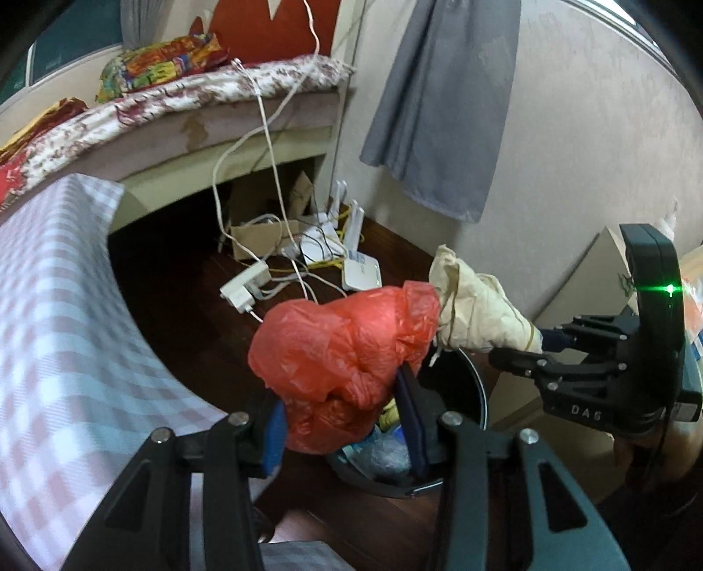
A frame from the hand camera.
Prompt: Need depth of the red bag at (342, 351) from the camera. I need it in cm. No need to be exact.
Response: Approximately 11 cm.

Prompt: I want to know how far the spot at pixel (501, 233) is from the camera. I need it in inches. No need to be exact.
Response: Approximately 23 in.

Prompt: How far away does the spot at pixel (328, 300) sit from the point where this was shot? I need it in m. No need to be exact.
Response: Approximately 0.71 m.

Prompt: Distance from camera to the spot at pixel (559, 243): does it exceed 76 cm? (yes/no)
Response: No.

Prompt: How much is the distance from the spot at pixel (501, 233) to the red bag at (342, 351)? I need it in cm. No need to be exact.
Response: Approximately 65 cm.

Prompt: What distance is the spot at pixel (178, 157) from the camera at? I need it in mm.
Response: Approximately 415 mm.

